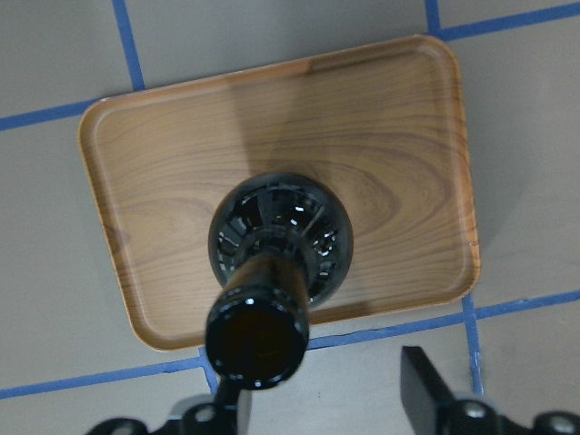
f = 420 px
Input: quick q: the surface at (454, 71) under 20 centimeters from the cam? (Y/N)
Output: N.
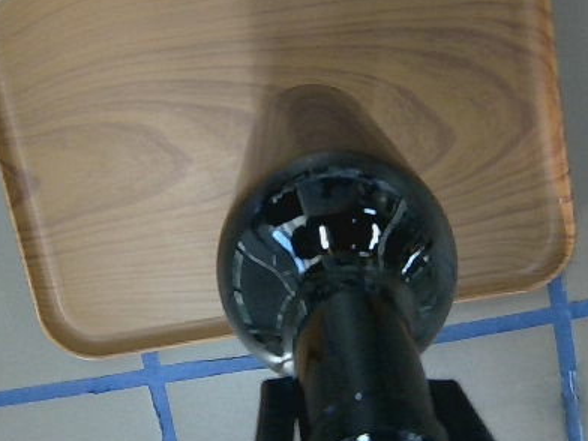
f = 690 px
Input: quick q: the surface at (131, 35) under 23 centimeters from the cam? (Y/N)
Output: N.
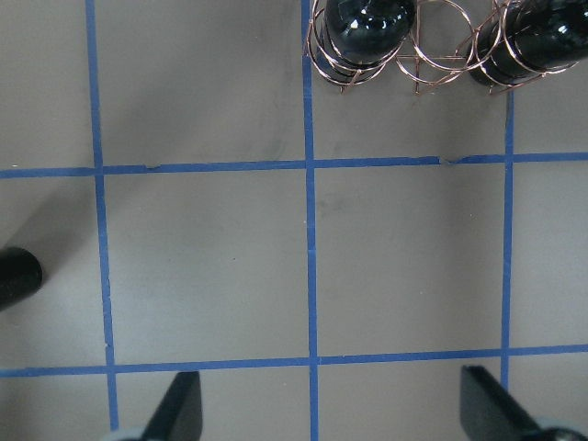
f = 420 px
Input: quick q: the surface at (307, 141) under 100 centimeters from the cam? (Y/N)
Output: Y.
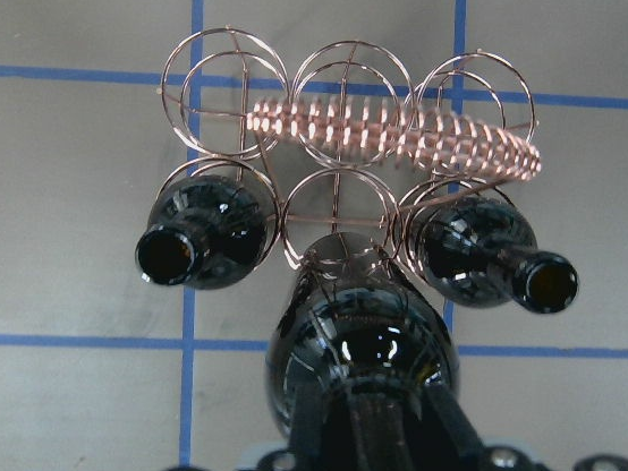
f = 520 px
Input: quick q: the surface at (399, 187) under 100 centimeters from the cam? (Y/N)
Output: Y.
